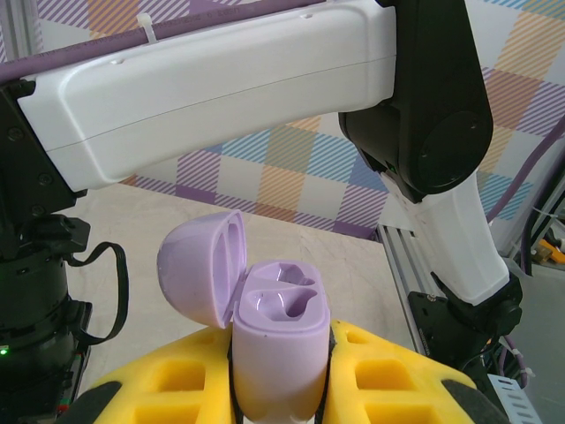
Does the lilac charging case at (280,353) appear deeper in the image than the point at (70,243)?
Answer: Nope.
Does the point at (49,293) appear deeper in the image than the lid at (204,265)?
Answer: Yep.
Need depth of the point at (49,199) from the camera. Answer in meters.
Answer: The camera sees the point at (49,199) at a depth of 0.162 m.
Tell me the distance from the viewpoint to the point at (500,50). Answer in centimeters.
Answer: The depth of the point at (500,50) is 57.4 cm.
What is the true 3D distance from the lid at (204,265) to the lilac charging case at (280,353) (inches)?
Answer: The distance of the lid at (204,265) from the lilac charging case at (280,353) is about 0.9 in.
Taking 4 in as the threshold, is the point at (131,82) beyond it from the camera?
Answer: Yep.
